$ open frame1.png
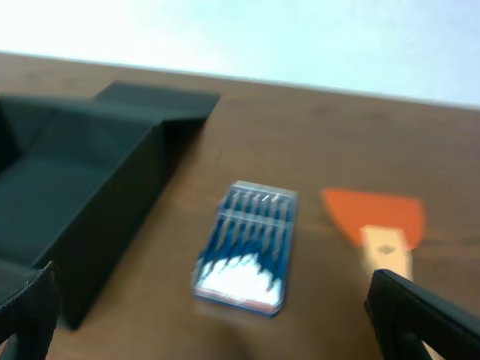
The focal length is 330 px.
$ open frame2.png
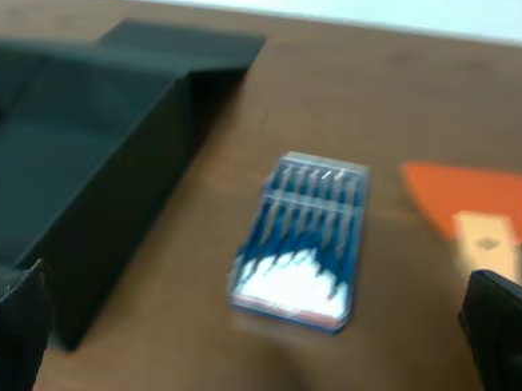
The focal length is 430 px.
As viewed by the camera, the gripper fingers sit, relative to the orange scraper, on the left.
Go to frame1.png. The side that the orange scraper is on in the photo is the right.
